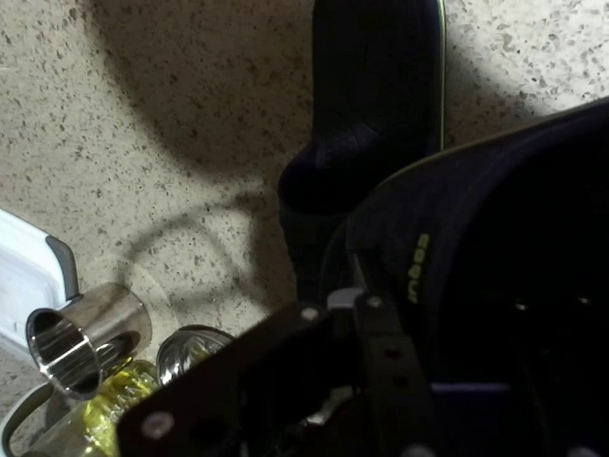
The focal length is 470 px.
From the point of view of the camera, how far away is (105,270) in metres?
0.524

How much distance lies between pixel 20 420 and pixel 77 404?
0.269ft

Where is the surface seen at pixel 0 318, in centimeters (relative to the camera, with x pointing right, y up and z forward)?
(-42.6, -12.7, 64.9)

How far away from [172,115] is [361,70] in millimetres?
191

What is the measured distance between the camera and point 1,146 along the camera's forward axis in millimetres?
525

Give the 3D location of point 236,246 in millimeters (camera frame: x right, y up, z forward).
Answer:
(-63, -17, 430)

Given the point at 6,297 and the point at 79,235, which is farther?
the point at 6,297

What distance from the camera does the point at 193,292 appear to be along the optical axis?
476 millimetres

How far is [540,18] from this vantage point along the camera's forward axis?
0.918 feet

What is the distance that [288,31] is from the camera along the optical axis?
344 millimetres

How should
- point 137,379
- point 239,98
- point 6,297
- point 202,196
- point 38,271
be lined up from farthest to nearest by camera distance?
point 6,297, point 38,271, point 137,379, point 202,196, point 239,98

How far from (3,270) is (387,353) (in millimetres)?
649

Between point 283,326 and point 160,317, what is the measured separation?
428 millimetres

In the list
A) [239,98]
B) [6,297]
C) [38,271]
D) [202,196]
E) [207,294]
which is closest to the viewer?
[239,98]

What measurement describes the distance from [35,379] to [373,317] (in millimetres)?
638

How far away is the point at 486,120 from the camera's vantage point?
31.0 centimetres

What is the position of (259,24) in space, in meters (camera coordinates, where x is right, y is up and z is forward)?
(-0.034, 0.154, 0.352)

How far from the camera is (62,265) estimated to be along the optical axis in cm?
54.0

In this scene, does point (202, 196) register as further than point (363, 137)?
Yes

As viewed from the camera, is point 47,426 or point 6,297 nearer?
point 47,426

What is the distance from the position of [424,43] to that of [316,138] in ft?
0.305

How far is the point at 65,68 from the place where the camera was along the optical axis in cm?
44.5

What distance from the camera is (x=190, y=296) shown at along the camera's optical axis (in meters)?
0.479
